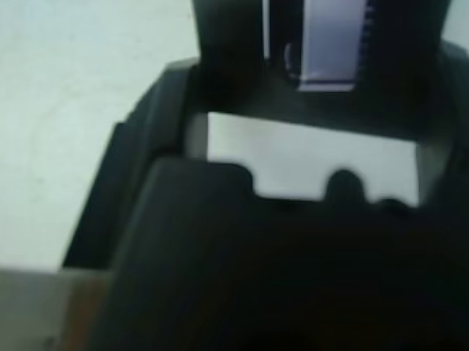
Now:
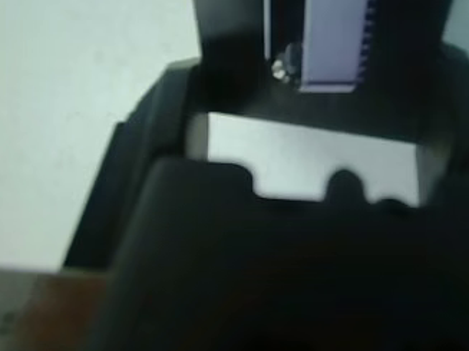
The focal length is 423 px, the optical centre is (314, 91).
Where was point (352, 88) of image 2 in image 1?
moved
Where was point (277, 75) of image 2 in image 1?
moved
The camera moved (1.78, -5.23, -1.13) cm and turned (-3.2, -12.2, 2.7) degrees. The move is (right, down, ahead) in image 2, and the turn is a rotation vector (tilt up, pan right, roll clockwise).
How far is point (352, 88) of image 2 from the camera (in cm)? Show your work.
Same point in image 1: it moved, so can't triangulate
Depth by eye ~ 10.0 cm
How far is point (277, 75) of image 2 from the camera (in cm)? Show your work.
Same point in image 1: it moved, so can't triangulate
Depth by eye ~ 9.9 cm
